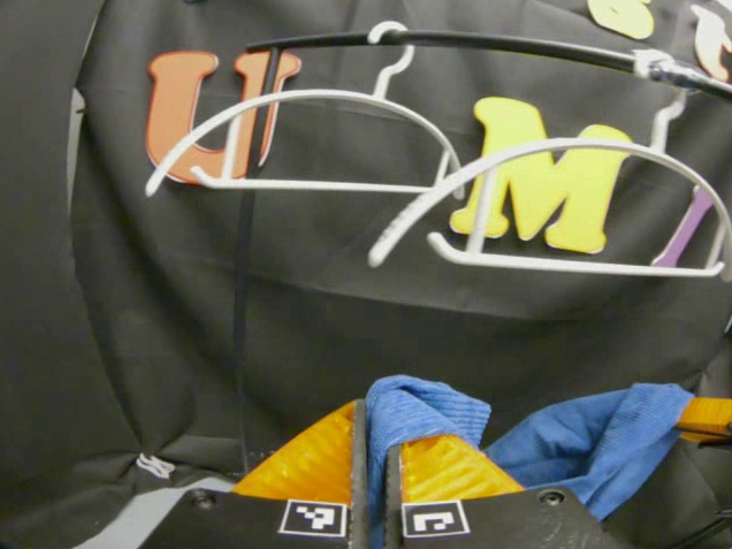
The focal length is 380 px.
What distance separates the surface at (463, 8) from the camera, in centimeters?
around 46.2 cm

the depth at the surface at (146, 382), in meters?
around 0.783 m

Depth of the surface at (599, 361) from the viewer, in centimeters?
around 68.7 cm

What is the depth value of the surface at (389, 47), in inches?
around 19.8 in

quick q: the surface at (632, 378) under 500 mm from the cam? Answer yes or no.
no

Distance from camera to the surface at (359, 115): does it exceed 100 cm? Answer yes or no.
no

